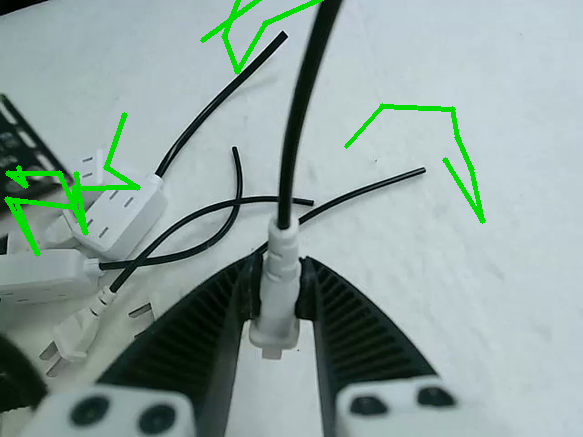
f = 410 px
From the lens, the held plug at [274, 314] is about 5.0 in away.
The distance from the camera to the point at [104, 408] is 2.8 in.
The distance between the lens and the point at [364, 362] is 3.5 in.
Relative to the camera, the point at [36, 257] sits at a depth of 8.7 in.
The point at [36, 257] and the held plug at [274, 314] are 6.3 in apart.
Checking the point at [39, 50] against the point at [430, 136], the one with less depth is the point at [430, 136].
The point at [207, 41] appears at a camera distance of 12.1 in.
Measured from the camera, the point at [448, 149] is 9.0 in away.
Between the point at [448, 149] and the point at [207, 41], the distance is 7.5 in.
